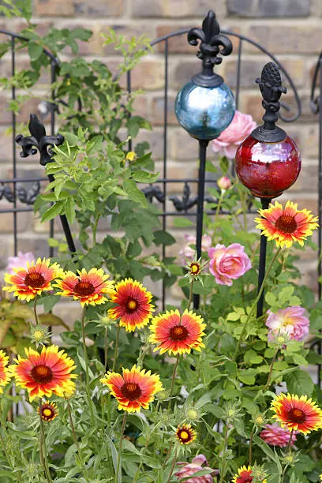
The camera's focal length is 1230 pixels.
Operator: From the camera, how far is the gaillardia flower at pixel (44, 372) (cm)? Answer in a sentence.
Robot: From the viewpoint of this photo, the gaillardia flower at pixel (44, 372) is 156.6 cm away.
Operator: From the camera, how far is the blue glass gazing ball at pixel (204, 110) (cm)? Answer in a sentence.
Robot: From the viewpoint of this photo, the blue glass gazing ball at pixel (204, 110) is 198.5 cm away.
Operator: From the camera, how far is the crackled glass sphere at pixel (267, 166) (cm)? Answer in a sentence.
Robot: From the viewpoint of this photo, the crackled glass sphere at pixel (267, 166) is 191.0 cm away.
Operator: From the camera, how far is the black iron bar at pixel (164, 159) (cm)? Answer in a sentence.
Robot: From the viewpoint of this photo, the black iron bar at pixel (164, 159) is 255.6 cm away.
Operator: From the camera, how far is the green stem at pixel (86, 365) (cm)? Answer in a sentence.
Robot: From the viewpoint of this photo, the green stem at pixel (86, 365) is 173.9 cm away.
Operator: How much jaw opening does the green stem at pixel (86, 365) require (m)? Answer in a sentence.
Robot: The green stem at pixel (86, 365) has a width of 0.003 m.
